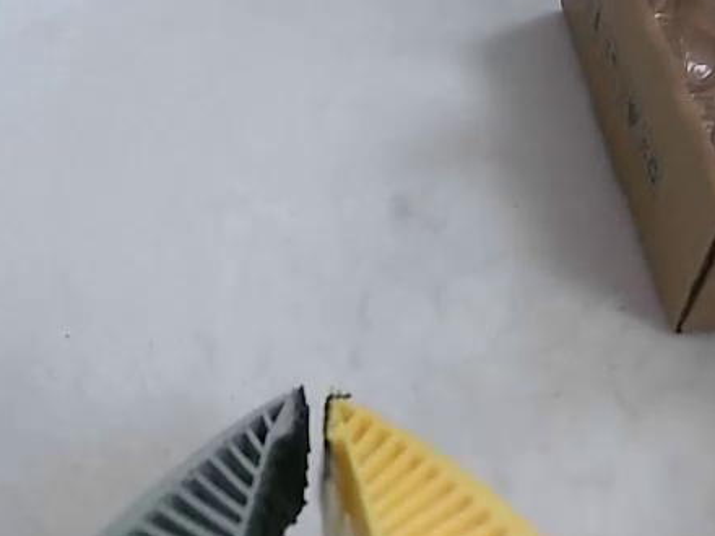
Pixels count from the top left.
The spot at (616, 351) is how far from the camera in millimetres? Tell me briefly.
Estimated at 199 millimetres.

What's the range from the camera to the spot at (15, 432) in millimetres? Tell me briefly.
Depth: 206 millimetres.

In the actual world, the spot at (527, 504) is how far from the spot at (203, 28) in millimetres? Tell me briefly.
Around 225 millimetres, point to point.

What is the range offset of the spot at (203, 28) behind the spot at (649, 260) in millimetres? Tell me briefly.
Looks like 89 millimetres.

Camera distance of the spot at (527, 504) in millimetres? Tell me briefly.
Somewhere near 178 millimetres.

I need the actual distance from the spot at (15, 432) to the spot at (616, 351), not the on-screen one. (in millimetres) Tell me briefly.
Roughly 168 millimetres.

